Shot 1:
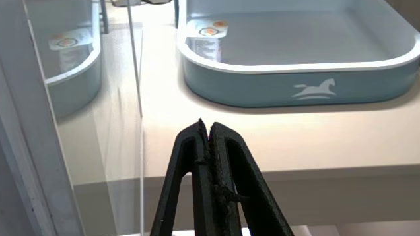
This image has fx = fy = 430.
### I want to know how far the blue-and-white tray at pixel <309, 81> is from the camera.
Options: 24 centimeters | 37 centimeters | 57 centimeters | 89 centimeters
57 centimeters

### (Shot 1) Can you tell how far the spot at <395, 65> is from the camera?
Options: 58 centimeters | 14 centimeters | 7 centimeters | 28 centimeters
58 centimeters

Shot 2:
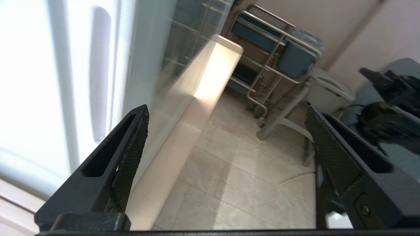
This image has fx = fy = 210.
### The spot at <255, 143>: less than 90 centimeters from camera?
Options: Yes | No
No

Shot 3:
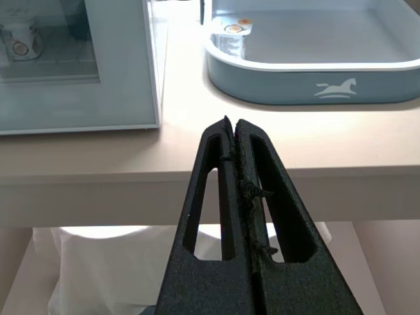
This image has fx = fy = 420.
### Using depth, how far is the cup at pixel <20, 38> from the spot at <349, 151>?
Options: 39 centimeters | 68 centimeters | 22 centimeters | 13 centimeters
39 centimeters

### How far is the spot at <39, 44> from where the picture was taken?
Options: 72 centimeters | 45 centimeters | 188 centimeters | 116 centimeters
45 centimeters

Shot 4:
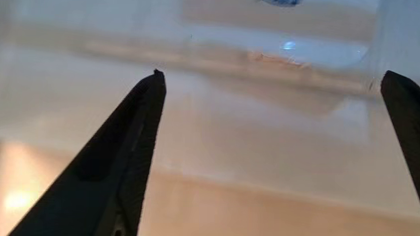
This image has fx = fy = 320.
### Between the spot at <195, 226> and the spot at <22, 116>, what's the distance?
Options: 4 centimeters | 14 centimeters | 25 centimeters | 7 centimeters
14 centimeters

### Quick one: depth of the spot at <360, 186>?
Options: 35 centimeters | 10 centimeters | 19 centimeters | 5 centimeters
19 centimeters

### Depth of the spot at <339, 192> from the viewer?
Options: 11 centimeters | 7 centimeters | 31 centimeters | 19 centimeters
19 centimeters

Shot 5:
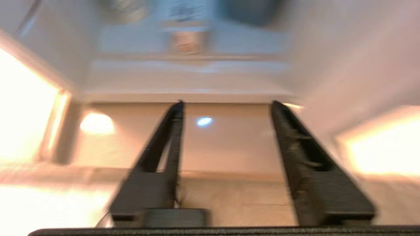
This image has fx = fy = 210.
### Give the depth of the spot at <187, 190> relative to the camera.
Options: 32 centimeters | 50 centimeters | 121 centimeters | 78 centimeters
32 centimeters

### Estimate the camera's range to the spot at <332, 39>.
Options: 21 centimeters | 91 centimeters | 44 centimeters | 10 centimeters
21 centimeters

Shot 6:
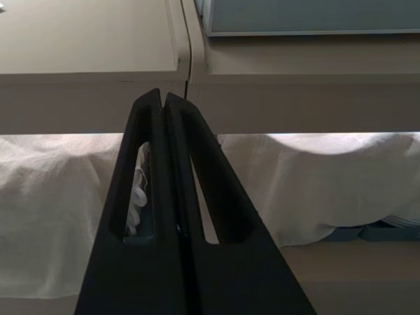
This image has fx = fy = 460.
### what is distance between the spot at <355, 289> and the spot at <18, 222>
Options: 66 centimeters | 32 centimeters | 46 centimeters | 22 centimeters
66 centimeters

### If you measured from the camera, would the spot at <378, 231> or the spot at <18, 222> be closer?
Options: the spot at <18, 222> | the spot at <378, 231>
the spot at <18, 222>

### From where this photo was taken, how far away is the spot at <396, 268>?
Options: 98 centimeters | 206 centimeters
98 centimeters

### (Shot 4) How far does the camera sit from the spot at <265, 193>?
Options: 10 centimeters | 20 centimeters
20 centimeters

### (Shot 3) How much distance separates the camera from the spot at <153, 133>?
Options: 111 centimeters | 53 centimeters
53 centimeters

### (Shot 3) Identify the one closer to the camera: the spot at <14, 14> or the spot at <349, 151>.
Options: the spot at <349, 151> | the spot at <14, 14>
the spot at <14, 14>

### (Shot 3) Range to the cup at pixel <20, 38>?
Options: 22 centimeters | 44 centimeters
44 centimeters

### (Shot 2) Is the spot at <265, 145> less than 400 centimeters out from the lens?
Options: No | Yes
Yes

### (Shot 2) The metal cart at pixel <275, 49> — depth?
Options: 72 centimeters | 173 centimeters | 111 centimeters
173 centimeters

